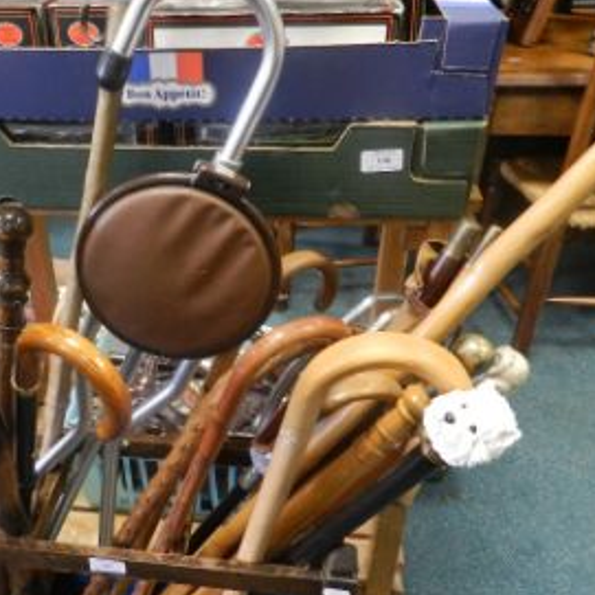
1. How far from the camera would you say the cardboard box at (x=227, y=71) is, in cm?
Maybe 87.9 cm.
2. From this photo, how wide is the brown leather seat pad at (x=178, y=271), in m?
Somewhere near 0.169 m.
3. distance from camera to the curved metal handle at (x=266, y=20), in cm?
73.9 cm.
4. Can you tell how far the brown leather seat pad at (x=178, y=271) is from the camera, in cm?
Looks like 77.6 cm.
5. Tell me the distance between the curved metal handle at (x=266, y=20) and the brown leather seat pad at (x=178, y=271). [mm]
Around 213 mm.
